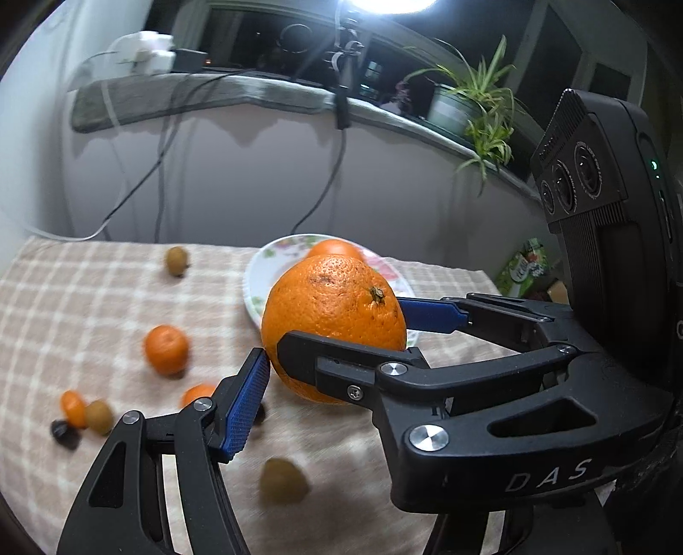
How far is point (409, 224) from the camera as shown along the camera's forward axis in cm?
54.6

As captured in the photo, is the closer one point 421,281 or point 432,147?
point 421,281

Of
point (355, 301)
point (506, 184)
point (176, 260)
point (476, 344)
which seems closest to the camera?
point (355, 301)

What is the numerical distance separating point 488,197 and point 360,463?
615mm

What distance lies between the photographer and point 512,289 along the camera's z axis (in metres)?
0.74

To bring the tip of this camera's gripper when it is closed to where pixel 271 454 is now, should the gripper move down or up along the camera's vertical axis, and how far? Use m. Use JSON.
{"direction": "down", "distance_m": 0.089}

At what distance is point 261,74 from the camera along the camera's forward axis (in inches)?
12.50

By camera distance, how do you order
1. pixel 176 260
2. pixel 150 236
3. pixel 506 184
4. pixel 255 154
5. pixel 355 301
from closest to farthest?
pixel 355 301 < pixel 176 260 < pixel 255 154 < pixel 150 236 < pixel 506 184

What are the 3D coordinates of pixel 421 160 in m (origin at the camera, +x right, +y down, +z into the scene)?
(0.157, -0.232, 0.435)

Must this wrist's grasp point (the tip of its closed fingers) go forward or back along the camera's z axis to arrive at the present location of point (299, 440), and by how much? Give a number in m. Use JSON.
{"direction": "forward", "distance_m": 0.041}

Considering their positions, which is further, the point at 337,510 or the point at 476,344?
the point at 476,344

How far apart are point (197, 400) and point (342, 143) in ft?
1.36

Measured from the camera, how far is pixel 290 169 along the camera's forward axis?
0.40 m

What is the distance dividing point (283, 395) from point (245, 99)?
1.170 feet

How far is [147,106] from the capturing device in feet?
0.78

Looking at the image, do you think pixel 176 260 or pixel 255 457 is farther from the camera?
pixel 176 260

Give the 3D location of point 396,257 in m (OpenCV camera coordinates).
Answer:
(0.140, -0.063, 0.607)

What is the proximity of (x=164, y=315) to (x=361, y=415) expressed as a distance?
0.649ft

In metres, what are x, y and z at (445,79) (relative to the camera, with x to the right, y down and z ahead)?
(0.248, -0.466, 0.425)

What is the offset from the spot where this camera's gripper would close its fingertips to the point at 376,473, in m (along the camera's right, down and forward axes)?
(0.031, 0.112, 0.033)

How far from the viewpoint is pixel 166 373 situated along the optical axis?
16.0 cm

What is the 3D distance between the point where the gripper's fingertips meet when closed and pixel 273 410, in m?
0.10

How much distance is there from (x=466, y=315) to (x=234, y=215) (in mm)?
412

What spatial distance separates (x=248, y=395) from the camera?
0.08m

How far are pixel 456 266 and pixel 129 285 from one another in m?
0.74

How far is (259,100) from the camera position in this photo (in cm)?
28.5

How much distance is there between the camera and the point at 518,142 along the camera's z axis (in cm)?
122.6
